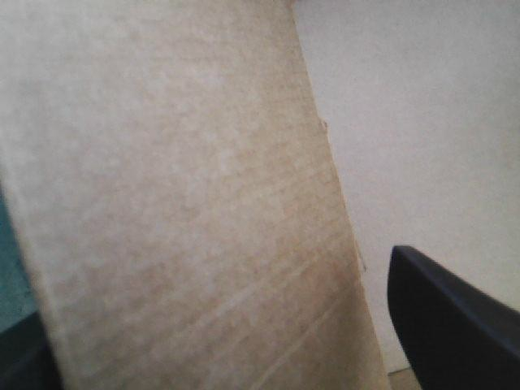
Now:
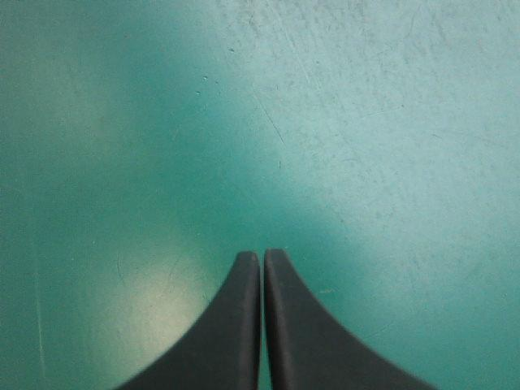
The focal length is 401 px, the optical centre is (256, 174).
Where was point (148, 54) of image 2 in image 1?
out of view
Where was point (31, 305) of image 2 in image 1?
out of view
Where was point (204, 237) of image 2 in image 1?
out of view
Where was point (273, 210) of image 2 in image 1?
out of view
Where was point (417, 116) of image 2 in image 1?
out of view
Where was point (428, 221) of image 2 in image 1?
out of view
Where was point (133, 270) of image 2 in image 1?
out of view
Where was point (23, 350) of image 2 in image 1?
out of view
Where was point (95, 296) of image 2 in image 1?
out of view
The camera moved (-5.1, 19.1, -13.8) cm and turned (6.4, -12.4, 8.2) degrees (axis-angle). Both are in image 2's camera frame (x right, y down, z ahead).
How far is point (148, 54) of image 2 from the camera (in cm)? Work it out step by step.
In image 1: out of view, so can't triangulate
Depth by eye: about 34.0 cm
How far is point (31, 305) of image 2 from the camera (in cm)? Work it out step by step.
In image 1: out of view, so can't triangulate
Depth by eye: about 33.3 cm
